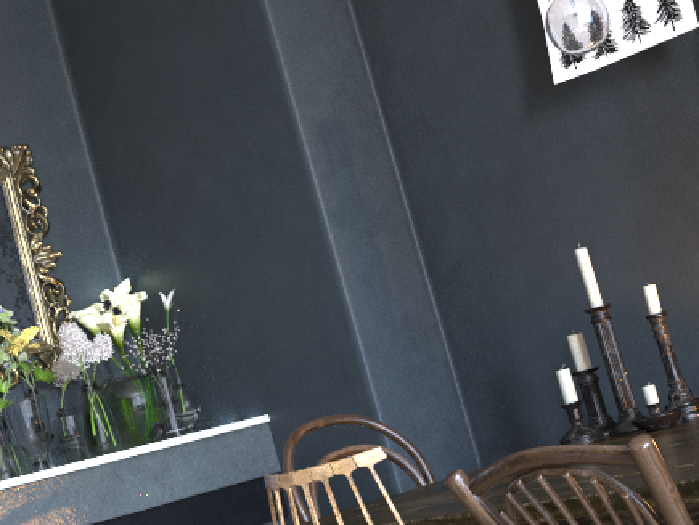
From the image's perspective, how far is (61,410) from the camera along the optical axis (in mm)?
4377

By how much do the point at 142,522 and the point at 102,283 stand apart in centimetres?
105

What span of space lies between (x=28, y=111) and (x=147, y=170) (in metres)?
0.49

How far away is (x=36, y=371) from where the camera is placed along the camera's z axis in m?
4.31

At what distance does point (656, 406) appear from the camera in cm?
298

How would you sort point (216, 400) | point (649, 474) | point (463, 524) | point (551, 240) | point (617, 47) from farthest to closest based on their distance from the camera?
point (216, 400) → point (551, 240) → point (617, 47) → point (463, 524) → point (649, 474)

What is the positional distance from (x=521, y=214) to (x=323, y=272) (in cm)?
55

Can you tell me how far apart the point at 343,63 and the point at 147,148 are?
779 mm

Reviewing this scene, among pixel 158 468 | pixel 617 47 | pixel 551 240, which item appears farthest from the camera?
pixel 158 468

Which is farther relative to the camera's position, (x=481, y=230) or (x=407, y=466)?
(x=481, y=230)

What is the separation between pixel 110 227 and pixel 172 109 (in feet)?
1.89

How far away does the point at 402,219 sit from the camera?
4.02m

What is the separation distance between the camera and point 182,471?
396 centimetres

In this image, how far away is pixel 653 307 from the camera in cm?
309

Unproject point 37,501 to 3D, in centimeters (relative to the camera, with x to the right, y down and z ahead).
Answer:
(-82, 63, 367)

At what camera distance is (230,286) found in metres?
4.23

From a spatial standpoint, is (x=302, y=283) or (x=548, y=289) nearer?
(x=548, y=289)

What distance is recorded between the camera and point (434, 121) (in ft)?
12.8

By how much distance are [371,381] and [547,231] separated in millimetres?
599

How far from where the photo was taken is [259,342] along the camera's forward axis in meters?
4.16

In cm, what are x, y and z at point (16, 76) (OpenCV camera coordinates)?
(-110, -62, 465)

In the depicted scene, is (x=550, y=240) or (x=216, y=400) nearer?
(x=550, y=240)

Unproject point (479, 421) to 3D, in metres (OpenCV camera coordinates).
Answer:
(0.35, 0.43, 3.94)
